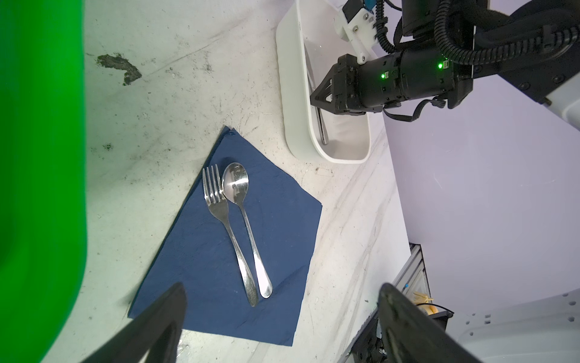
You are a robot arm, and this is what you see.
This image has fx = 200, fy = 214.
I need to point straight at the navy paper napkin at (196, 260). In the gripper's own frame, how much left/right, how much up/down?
9.0 cm to the left; 7.9 cm down.
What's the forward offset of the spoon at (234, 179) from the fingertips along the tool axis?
15.3 cm.
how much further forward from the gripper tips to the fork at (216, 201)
13.7 cm.
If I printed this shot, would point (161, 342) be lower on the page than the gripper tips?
Yes.
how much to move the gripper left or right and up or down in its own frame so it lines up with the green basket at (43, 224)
10.6 cm to the left; 3.0 cm up.
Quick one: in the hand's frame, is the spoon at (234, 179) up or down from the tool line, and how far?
2.0 cm down.
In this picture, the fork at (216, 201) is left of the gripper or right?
Left.
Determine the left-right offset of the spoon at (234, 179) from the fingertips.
5.6 cm to the left.
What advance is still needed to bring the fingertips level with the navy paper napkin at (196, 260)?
9.5 cm.
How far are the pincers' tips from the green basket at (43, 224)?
11.1 cm.
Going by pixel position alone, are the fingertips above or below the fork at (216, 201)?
Below.
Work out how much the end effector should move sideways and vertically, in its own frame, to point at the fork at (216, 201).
7.5 cm to the left; 3.8 cm down.
